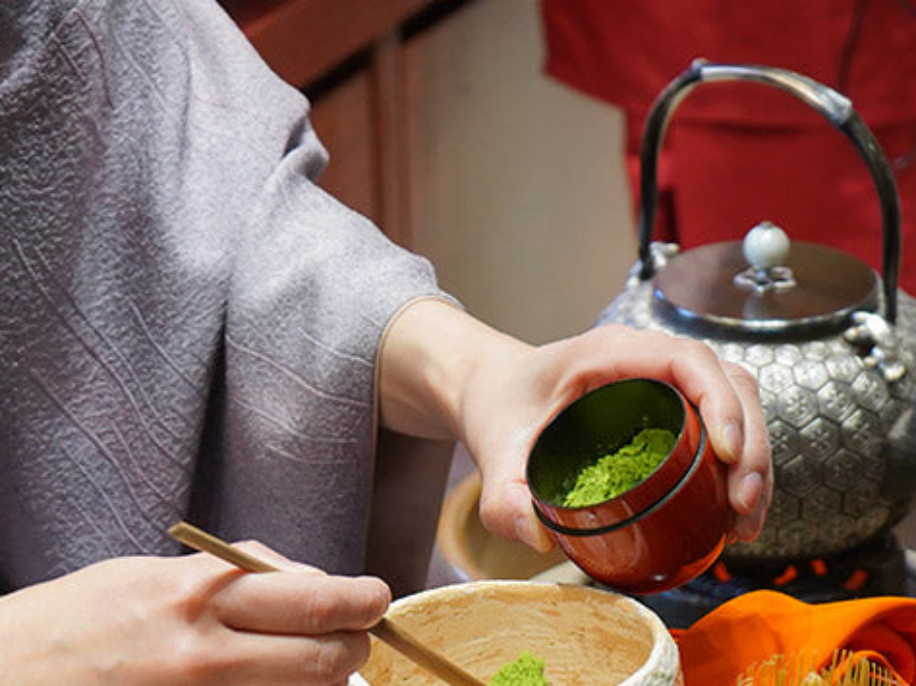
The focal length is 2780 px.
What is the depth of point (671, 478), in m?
0.999
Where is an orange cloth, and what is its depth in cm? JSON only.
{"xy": [808, 634], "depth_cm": 104.1}
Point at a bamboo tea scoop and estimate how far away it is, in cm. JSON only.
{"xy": [377, 630], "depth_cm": 93.9}
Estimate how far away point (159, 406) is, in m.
1.192
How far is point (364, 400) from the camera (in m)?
1.175
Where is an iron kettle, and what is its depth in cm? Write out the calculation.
Pixel: (808, 346)
Opposite edges: (692, 64), (882, 532)
Apparent size = √((882 − 692)² + (532 − 64)²) = 505 px
True size ≈ 21.9 cm
Depth = focal length × true size / apparent size = 2780 × 21.9 / 505 = 120.6 cm
